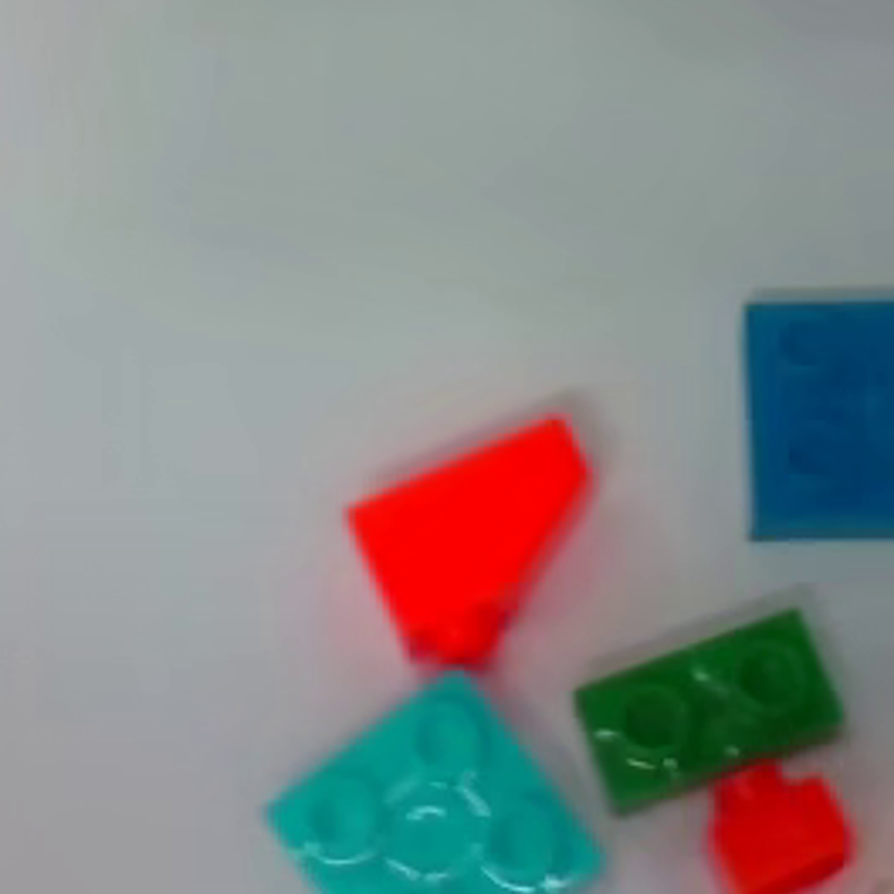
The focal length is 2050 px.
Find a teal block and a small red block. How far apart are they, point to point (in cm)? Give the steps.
Teal block: at (428, 834), depth ≈ 24.9 cm
Small red block: at (452, 540), depth ≈ 25.8 cm
Difference in the image plane ≈ 3.5 cm
Depth difference = 25.8 − 24.9 = 0.9 cm
Distance = √(difference in the image plane² + depth difference²) = √(3.5² + 0.9²) = 3.6 cm
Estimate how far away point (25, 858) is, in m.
0.258
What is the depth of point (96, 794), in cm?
26.1
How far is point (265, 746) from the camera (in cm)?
26.2
